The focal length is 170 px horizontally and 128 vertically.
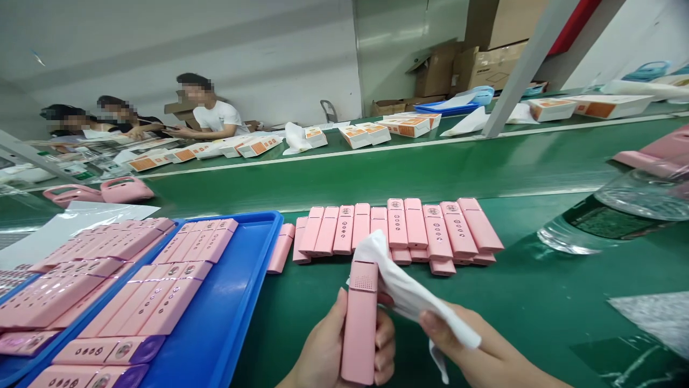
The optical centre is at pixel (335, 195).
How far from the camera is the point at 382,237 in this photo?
216 mm

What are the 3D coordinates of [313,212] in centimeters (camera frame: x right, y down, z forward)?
(-4.5, 4.7, 34.3)

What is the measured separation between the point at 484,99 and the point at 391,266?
1.387 m

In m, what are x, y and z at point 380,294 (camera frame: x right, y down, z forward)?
(0.050, 0.147, 0.187)

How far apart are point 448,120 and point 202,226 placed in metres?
1.213

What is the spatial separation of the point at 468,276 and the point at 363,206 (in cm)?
21.2

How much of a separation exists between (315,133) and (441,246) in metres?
0.804

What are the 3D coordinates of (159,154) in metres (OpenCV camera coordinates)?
(-1.005, -0.302, 0.961)

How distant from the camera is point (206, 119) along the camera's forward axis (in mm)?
1532

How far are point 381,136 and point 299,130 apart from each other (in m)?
0.452

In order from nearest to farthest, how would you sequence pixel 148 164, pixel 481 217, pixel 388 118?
pixel 481 217, pixel 388 118, pixel 148 164

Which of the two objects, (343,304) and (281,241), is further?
(281,241)

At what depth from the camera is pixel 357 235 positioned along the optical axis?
0.938 feet

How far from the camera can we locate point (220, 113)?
147.4cm

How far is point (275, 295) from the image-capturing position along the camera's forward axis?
0.874 ft

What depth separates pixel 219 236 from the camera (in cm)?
34.6

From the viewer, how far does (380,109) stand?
2.450 meters

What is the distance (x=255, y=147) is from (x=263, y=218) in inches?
24.21

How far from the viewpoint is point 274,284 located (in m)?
0.281

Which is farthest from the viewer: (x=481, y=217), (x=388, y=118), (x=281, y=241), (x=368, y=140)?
(x=388, y=118)

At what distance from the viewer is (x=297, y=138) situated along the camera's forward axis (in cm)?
82.8

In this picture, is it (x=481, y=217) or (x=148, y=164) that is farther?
(x=148, y=164)
